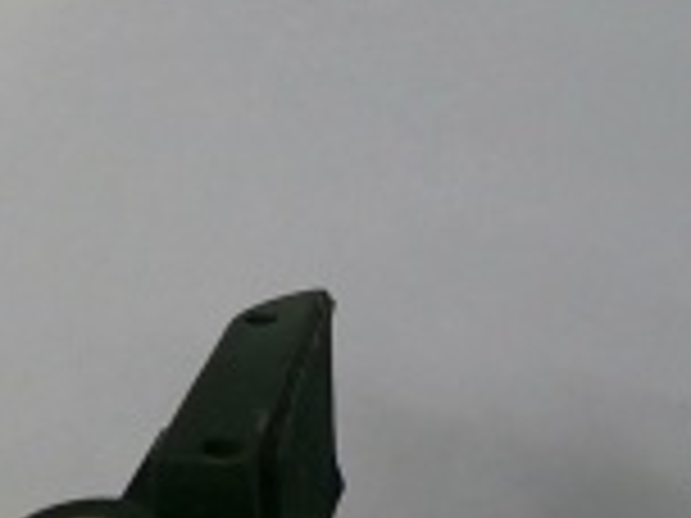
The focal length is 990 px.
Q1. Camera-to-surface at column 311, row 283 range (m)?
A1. 0.17 m

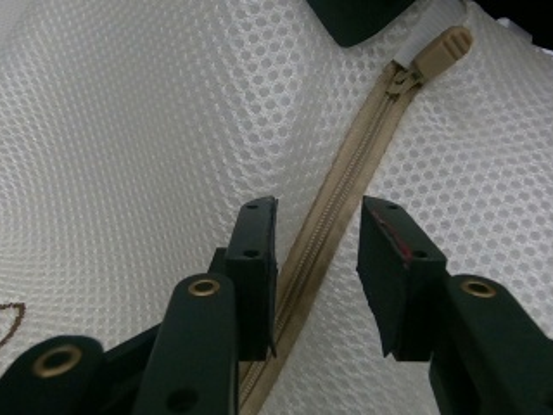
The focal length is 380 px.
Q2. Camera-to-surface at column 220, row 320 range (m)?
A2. 0.06 m

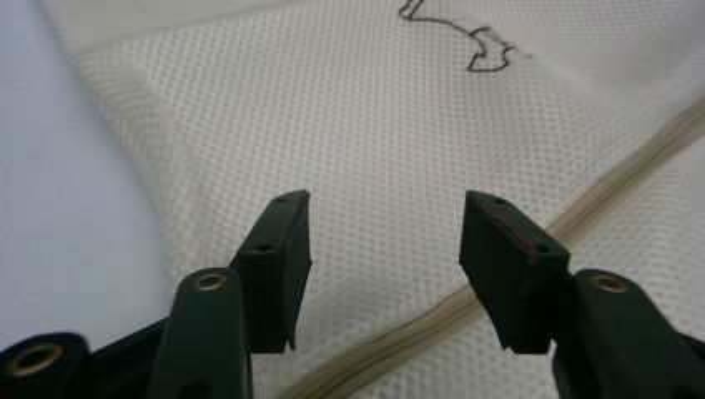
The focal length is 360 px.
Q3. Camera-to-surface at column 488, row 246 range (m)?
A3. 0.09 m

